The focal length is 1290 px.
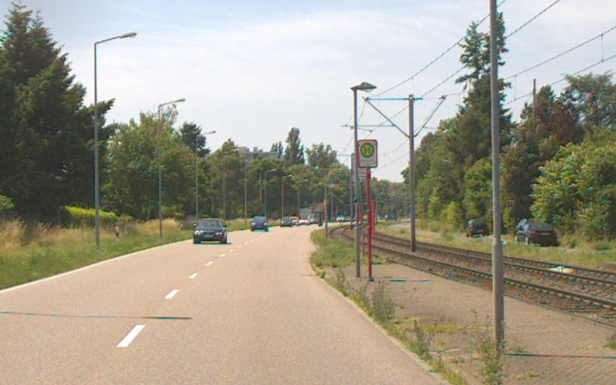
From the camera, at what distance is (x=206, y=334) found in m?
17.3

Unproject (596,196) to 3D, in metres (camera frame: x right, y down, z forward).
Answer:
(15.83, 0.21, 71.57)

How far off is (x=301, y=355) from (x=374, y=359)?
867 mm

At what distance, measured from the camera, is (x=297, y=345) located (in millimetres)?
15889

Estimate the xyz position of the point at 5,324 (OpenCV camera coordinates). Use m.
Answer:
(-4.34, 1.80, 18.28)

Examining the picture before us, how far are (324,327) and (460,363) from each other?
527 cm

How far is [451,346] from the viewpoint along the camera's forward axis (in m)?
15.0

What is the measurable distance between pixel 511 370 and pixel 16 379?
478 centimetres

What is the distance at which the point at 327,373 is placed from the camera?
43.0 feet

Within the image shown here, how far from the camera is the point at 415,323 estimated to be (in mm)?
17444

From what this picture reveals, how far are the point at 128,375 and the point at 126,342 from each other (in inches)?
127

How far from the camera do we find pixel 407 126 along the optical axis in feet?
208

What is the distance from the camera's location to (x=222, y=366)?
44.7 ft

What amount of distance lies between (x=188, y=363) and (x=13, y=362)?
6.13ft

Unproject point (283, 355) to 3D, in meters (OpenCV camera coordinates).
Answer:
(-0.28, 1.78, 14.82)

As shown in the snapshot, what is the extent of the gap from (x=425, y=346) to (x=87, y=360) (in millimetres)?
3905

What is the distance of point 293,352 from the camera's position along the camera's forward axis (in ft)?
49.4

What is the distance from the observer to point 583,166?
7411cm
